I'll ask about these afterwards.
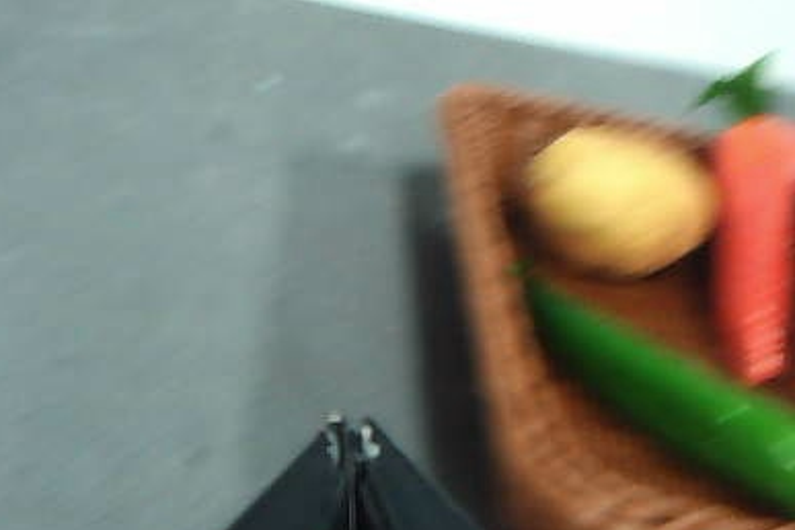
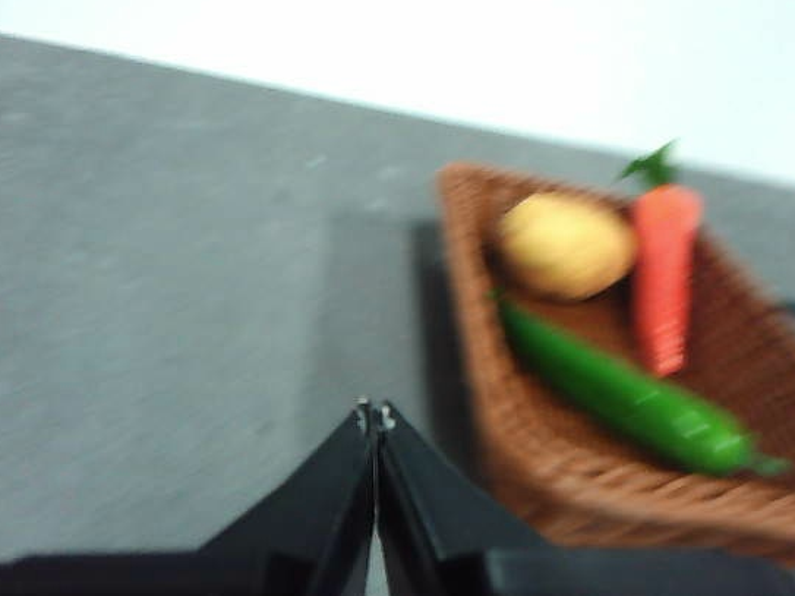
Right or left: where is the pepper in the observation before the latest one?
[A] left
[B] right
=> [B] right
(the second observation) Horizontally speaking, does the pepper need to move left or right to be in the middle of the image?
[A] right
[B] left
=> [B] left
